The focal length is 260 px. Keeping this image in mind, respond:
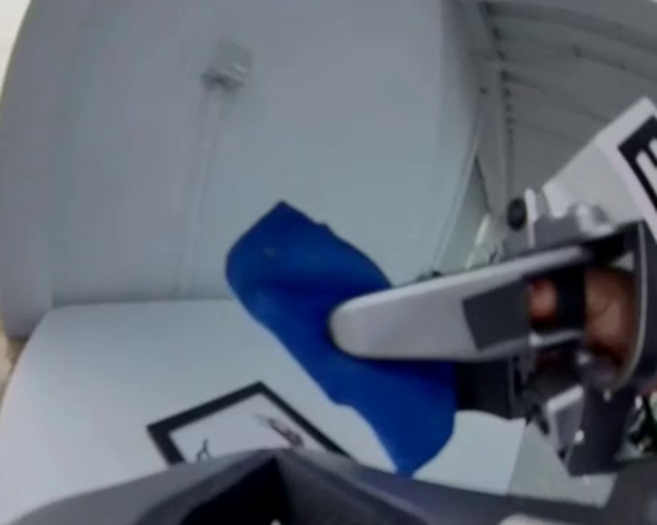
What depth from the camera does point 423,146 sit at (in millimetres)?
1201

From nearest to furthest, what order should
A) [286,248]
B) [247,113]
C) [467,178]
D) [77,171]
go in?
1. [286,248]
2. [77,171]
3. [247,113]
4. [467,178]

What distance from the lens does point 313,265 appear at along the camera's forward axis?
0.376 ft

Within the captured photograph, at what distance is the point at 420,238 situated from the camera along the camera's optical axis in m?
1.520

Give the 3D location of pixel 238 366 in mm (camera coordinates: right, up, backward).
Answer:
(-123, -144, -323)

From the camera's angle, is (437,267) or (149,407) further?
(437,267)

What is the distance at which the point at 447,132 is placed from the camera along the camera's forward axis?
1.436 metres

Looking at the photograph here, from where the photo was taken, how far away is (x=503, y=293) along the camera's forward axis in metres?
0.085

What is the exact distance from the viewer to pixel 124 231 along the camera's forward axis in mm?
379

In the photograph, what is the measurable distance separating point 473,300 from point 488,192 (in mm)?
4150

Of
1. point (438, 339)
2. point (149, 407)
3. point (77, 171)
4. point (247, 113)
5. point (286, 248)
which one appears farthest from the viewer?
point (247, 113)

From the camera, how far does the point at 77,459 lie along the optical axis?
10.8 cm

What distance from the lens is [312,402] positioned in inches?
11.81

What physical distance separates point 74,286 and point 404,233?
1290 mm

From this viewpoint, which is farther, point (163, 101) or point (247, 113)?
point (247, 113)

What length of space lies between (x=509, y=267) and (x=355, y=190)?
825 mm

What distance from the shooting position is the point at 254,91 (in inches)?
19.92

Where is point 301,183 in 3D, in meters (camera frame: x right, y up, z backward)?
(-0.065, 0.208, -0.685)

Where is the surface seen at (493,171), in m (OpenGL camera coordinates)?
(1.957, 1.117, -2.968)

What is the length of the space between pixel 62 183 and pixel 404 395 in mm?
508

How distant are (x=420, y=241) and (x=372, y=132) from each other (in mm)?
821

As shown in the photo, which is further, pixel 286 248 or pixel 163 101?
pixel 163 101

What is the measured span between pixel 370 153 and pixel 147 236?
73.5 centimetres
